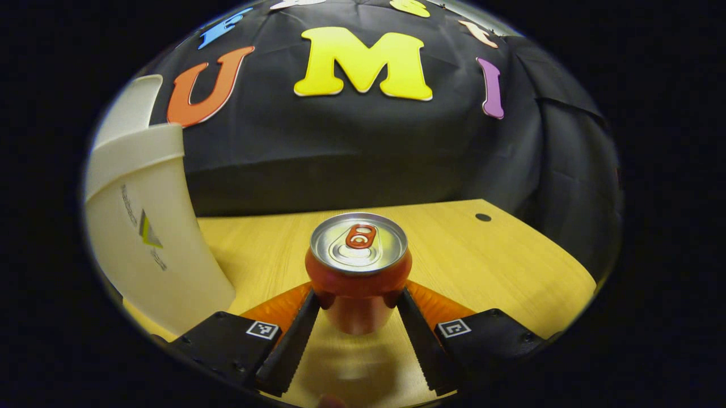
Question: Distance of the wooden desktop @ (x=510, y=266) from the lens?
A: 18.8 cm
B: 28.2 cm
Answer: B

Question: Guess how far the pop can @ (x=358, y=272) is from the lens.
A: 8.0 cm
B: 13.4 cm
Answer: A

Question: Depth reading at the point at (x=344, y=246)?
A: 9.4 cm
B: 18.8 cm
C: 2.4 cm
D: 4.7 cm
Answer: A

